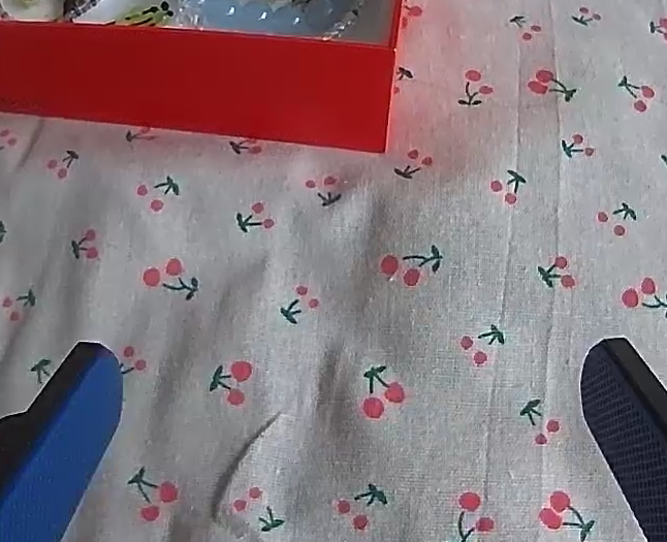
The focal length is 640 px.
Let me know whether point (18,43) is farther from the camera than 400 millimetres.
no
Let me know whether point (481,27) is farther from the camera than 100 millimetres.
yes
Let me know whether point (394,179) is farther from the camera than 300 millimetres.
no
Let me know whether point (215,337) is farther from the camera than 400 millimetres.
no
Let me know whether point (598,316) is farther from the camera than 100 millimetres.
yes
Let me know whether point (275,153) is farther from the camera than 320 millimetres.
no
